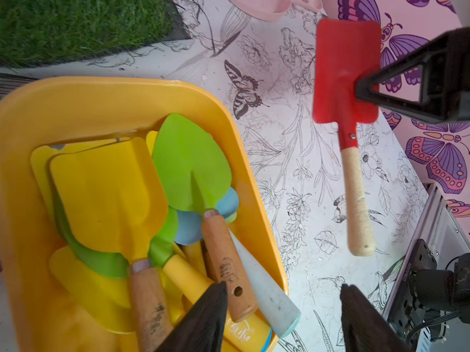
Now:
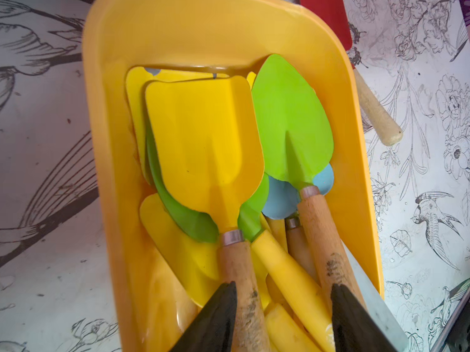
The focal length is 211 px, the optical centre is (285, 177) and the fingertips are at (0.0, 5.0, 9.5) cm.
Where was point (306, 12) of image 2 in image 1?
[183, 83]
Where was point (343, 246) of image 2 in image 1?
[242, 252]
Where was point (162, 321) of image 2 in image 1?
out of view
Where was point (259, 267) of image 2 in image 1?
[170, 287]
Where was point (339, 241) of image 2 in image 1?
[234, 248]
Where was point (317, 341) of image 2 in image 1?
[224, 337]
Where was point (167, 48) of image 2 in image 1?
[69, 127]
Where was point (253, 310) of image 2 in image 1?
[158, 321]
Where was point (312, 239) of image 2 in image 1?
[210, 251]
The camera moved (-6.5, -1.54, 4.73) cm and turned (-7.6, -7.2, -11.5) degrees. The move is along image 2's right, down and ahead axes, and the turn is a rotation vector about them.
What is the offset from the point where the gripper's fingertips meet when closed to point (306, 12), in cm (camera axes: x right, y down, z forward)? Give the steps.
Match in image 1: (183, 83)
Lens distortion: small
Without the rotation = (183, 83) rotated by (7.6, 7.2, 11.5) degrees = (231, 36)
Parallax in x = 231 - 306 = -75 px
Pixels from centre = 231 - 285 = -54 px
Depth = (focal length * move right - pixels from centre * move ahead) / parallax = (211 * (-6.5) - (-54) * 4.73) / (-75) = (-1371.5 - (-255.42)) / (-75) = -1116.08 / (-75) = 14.9 cm
Right of the camera ~ 1.5 cm
Down from the camera ~ -11.0 cm
From the fingertips = (right, down, depth) - fingertips = (1.5, -11.0, 14.9) - (0.0, 5.0, 9.5) = (1.5, -16.0, 5.4) cm
Between the fingers? no
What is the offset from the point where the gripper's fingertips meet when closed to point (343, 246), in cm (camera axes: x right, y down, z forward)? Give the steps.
Match in image 1: (242, 252)
Lens distortion: small
Without the rotation = (242, 252) rotated by (7.6, 7.2, 11.5) degrees = (259, 214)
Parallax in x = 259 - 343 = -84 px
Pixels from centre = 259 - 285 = -26 px
Depth = (focal length * move right - pixels from centre * move ahead) / parallax = (211 * (-6.5) - (-26) * 4.73) / (-84) = (-1371.5 - (-122.98)) / (-84) = -1248.52 / (-84) = 14.9 cm
Right of the camera ~ 4.1 cm
Down from the camera ~ 4.6 cm
From the fingertips = (right, down, depth) - fingertips = (4.1, 4.6, 14.9) - (0.0, 5.0, 9.5) = (4.1, -0.4, 5.4) cm
Between the fingers? no
